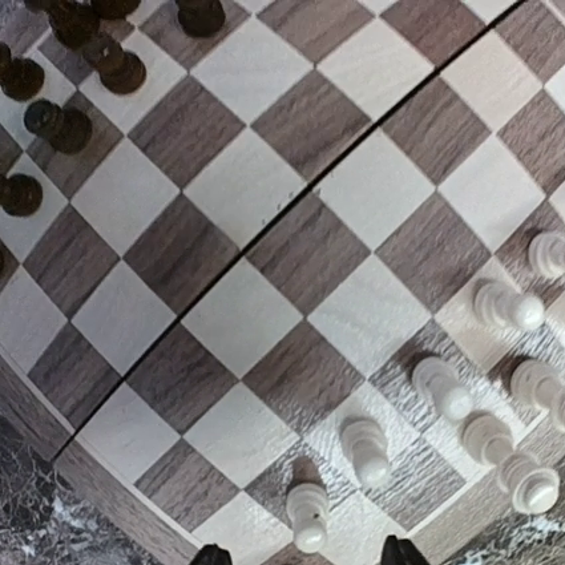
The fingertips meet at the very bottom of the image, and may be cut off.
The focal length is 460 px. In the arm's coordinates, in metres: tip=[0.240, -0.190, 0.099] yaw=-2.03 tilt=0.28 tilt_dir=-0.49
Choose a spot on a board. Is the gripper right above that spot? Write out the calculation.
Board: pixel (274, 229)
Going straight down, the gripper lands at: (304, 449)
Gap right in the image ≈ -0.009 m
Gap up in the image ≈ 0.076 m
Image right, in the arm's axes = (cos(yaw), sin(yaw)) = (cos(-2.03), sin(-2.03)) = (-0.443, -0.896)
Image up, in the arm's axes = (-sin(yaw), cos(yaw)) = (0.896, -0.443)
Move = gap right × image right + gap up × image up = -0.009 × (-0.443, -0.896) + 0.076 × (0.896, -0.443) = (0.072, -0.026) m
New position = tip + move = (0.240, -0.190) + (0.072, -0.026) = (0.312, -0.216) m
Distance to move = √(0.072² + (-0.026)²) = 0.077 m
Lined up (within 0.02 m)? 0.077 ≥ 0.02, so no
